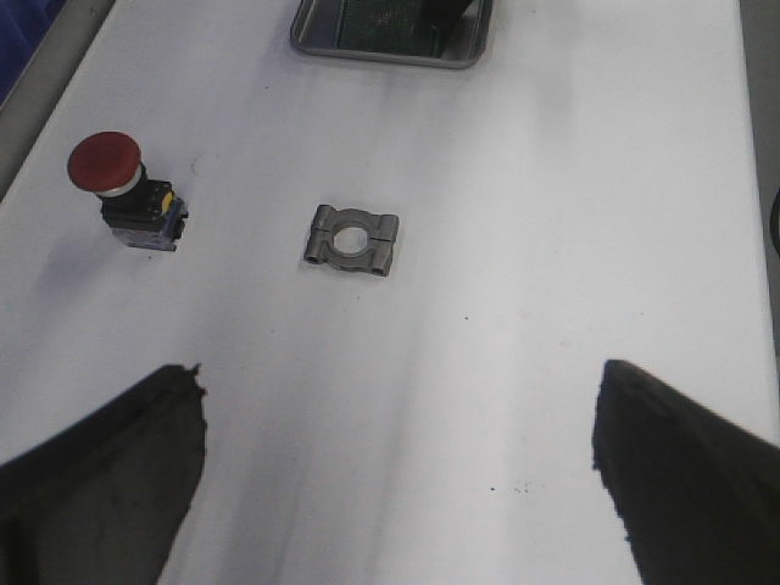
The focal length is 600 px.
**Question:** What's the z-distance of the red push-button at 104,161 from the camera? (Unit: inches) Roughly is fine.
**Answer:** About 13 in.

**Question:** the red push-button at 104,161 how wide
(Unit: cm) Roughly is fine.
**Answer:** 4 cm

